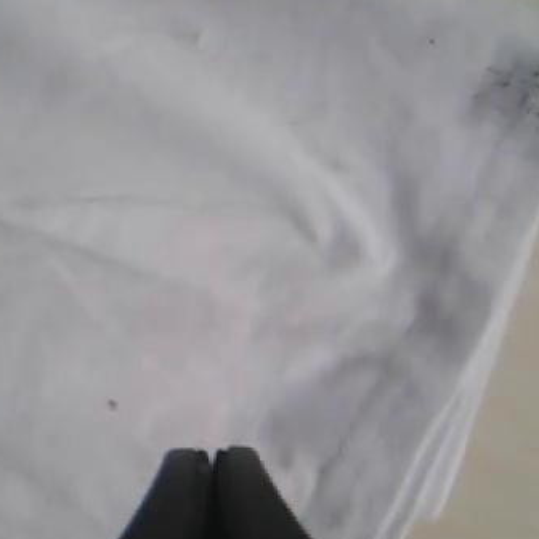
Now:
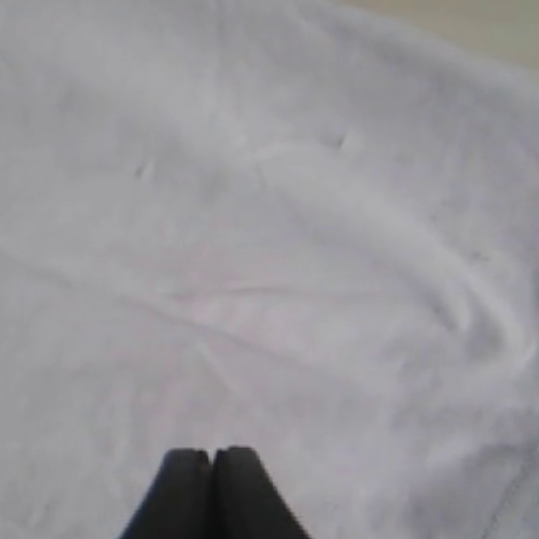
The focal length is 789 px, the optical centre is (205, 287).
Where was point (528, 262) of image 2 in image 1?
[388, 169]
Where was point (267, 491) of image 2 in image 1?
on the gripper
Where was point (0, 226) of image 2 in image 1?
out of view
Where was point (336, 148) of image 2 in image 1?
[192, 46]
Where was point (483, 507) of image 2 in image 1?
[340, 419]
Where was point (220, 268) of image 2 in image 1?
[70, 178]
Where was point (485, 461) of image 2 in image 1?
[342, 372]
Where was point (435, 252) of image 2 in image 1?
[295, 159]
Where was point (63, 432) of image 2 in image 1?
out of view
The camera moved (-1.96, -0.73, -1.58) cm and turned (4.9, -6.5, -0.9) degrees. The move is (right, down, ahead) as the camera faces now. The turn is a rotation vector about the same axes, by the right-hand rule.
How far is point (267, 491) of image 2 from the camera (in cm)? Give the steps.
In image 1: it moves with the camera, so can't triangulate
Depth ≈ 10.1 cm
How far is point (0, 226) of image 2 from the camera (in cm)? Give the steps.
In image 1: out of view, so can't triangulate
Depth ≈ 29.3 cm
